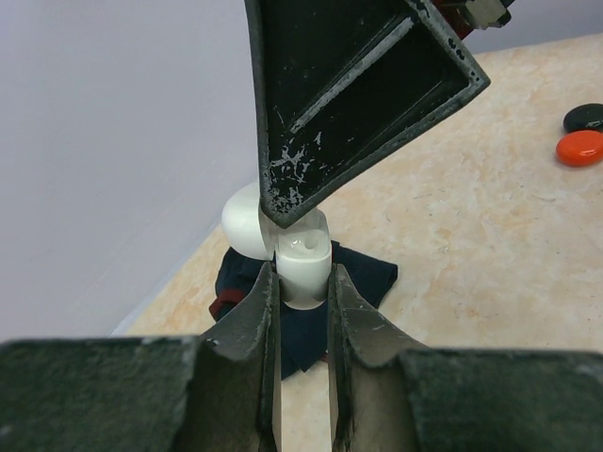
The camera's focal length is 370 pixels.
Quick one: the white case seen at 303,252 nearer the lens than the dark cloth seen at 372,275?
Yes.
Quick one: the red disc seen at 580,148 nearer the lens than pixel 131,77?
Yes.
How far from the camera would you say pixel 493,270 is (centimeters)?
About 38.2 centimeters.
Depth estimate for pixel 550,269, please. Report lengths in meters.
About 0.355 meters.
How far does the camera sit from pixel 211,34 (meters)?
About 0.655 meters.
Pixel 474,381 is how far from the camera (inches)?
About 1.3 inches.
